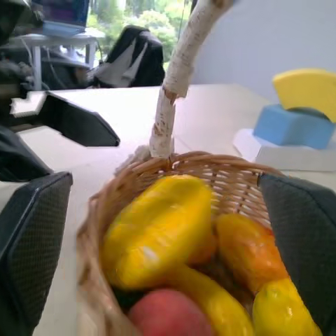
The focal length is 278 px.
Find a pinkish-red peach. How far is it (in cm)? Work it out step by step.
Pixel: (167, 315)
Opposite edges: (130, 312), (201, 312)
Apparent size = 201 - 130 = 71 px
Physical size ~ 4.3 cm
Distance from the camera = focal length * physical size / apparent size = 278 * 4.3 / 71 = 16.8 cm
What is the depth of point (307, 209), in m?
0.073
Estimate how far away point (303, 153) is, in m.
0.449
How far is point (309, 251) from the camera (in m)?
0.072
